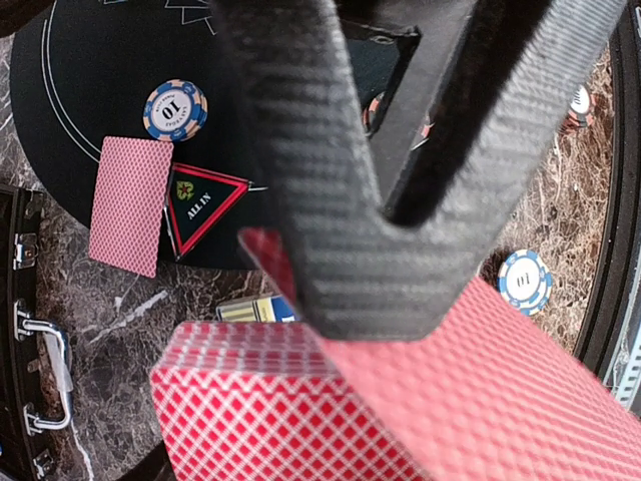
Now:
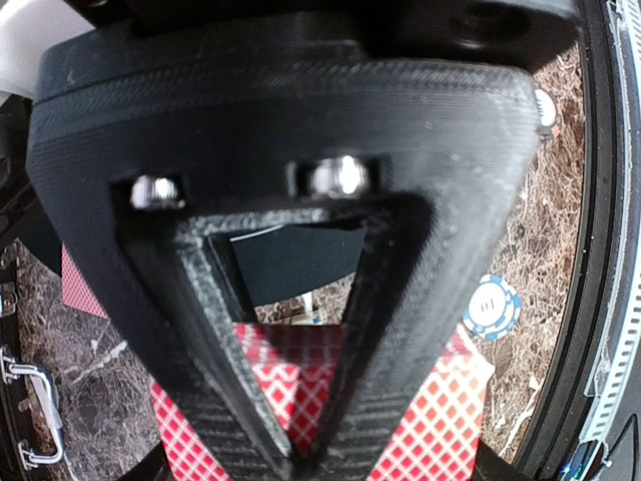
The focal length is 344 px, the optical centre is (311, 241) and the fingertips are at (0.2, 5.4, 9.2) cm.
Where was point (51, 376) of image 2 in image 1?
[66, 335]
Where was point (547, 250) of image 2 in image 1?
[576, 234]
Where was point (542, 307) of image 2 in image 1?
[570, 290]
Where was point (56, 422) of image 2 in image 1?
[66, 384]
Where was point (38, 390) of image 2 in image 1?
[51, 349]
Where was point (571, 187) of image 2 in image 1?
[600, 177]
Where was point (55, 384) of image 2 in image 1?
[70, 344]
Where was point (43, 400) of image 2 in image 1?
[55, 360]
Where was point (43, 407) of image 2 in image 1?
[54, 368]
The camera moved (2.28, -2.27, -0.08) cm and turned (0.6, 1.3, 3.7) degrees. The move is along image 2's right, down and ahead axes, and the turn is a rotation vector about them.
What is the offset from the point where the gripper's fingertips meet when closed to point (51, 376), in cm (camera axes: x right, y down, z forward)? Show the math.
Same point in image 1: (66, 335)
Lens distortion: too large to triangulate
Depth ≈ 21.5 cm
Right of the camera ≈ -21.8 cm
Down from the camera ≈ 11.3 cm
Offset = (right, down, depth) - fingertips = (-21.8, 11.3, 21.5) - (0.2, 5.4, 9.2) = (-22.0, 5.9, 12.3) cm
Between the fingers? no
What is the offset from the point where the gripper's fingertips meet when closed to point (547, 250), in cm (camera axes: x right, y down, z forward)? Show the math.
Same point in image 1: (576, 234)
Lens distortion: too large to triangulate
Depth ≈ 21.8 cm
Right of the camera ≈ 17.8 cm
Down from the camera ≈ 0.6 cm
Offset = (right, down, depth) - fingertips = (17.8, 0.6, 21.8) - (0.2, 5.4, 9.2) = (17.6, -4.8, 12.6) cm
Between the fingers? no
